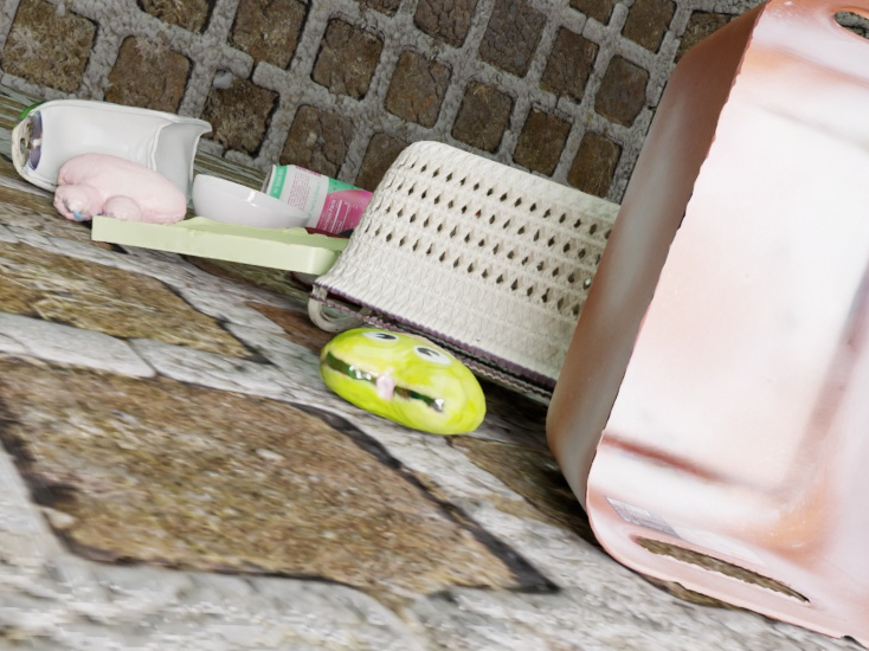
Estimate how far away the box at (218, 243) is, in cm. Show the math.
Edges: (94, 218), (338, 257)
True size ≈ 18.2 cm
Apparent size = √((338 - 94)² + (257 - 218)²) = 247 px
Focal length ≈ 1090 px
Depth = focal length · true size / apparent size = 1090 · 18.2 / 247 = 80.3 cm
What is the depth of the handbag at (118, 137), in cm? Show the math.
Edges: (11, 141), (196, 152)
True size ≈ 17.4 cm
Apparent size = √((196 - 11)² + (152 - 141)²) = 185 px
Depth = focal length · true size / apparent size = 1090 · 17.4 / 185 = 102.5 cm
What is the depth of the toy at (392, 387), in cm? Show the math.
Edges: (323, 346), (486, 410)
True size ≈ 9.3 cm
Apparent size = √((486 - 323)² + (410 - 346)²) = 175 px
Depth = focal length · true size / apparent size = 1090 · 9.3 / 175 = 57.9 cm
